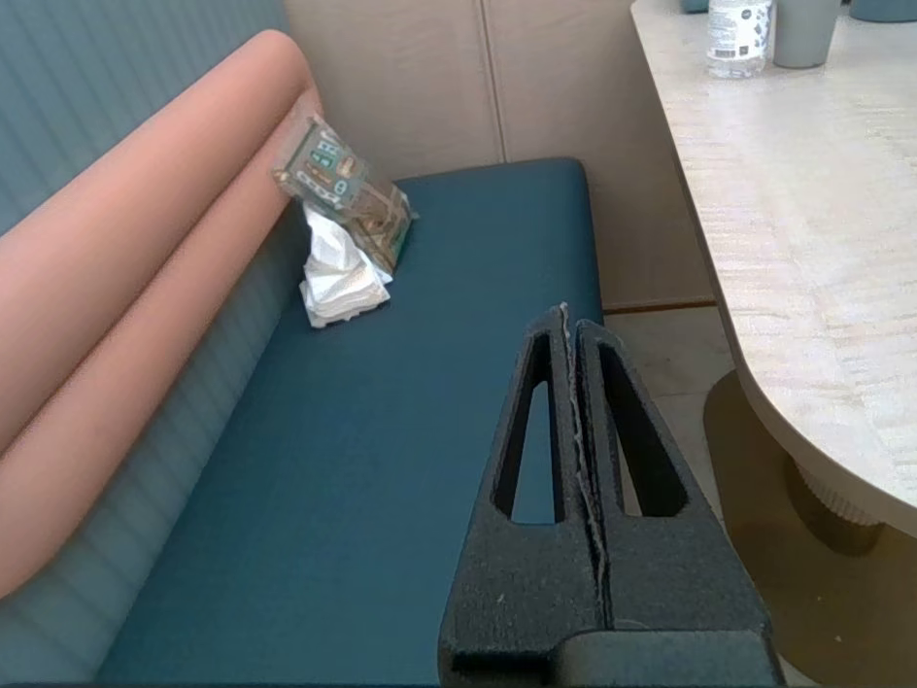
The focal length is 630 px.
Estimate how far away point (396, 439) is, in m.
0.798
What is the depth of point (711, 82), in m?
0.752
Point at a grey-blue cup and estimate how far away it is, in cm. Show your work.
Pixel: (798, 50)
Opposite edges: (775, 33), (832, 34)
Apparent size = √((832 - 775)² + (34 - 33)²) = 57 px
Real size ≈ 6.4 cm
Distance = focal length · real size / apparent size = 630 · 6.4 / 57 = 70.7 cm
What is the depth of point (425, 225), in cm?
122.1
